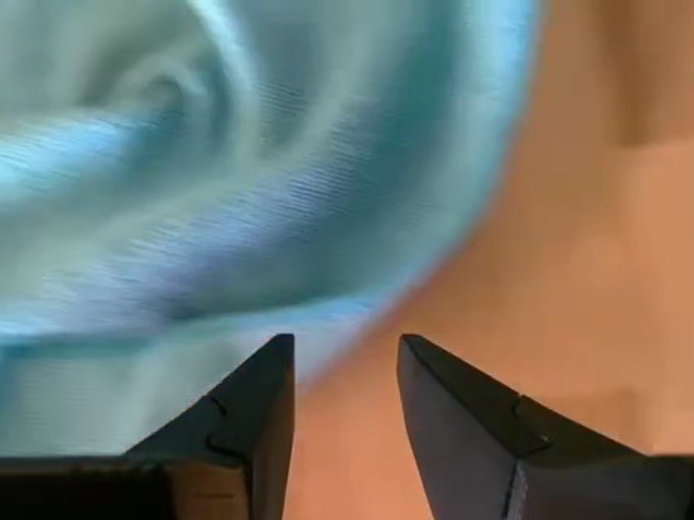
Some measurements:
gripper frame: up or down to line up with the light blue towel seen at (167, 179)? Shift up.
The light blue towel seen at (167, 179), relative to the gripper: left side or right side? I'd say left.
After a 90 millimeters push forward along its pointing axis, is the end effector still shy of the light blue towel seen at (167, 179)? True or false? False.
